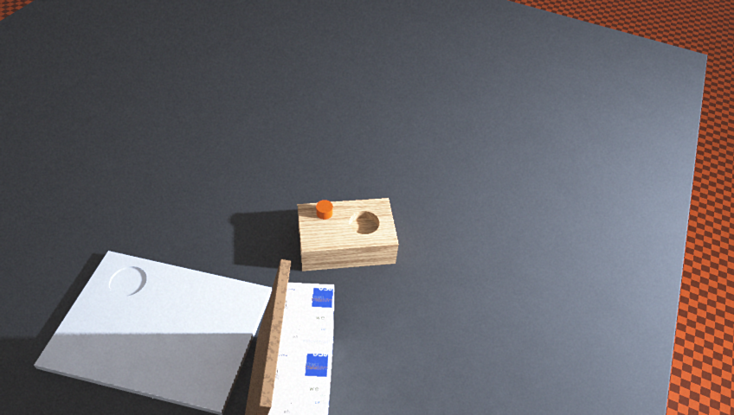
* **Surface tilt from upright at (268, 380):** 78°
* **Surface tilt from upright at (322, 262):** 0°
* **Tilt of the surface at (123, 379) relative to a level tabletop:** 0°
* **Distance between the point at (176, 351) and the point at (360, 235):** 24.7 cm
